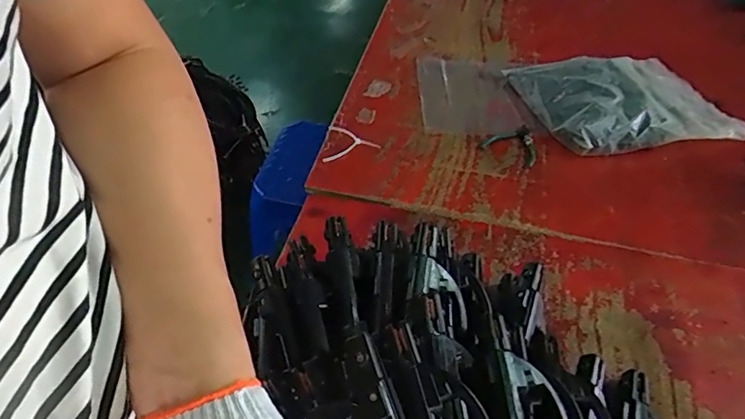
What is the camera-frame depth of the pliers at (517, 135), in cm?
94.1
